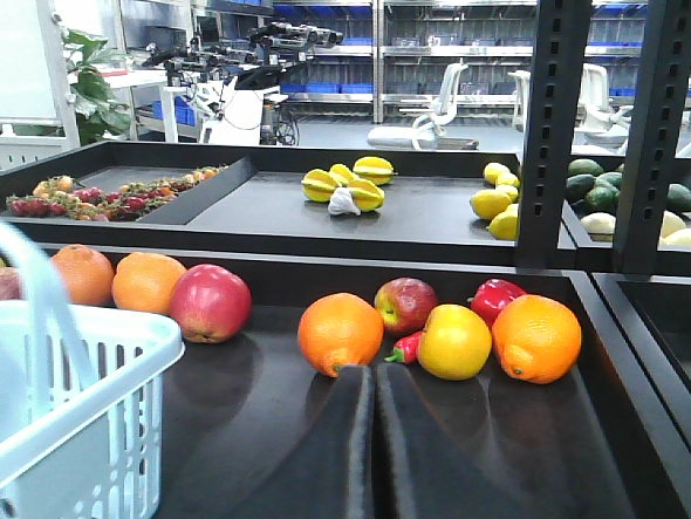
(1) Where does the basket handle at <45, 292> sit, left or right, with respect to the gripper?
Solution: left
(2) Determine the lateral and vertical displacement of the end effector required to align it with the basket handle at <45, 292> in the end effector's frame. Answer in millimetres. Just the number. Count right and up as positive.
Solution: (-198, -73)
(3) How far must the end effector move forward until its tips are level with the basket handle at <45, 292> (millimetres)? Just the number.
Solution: 222
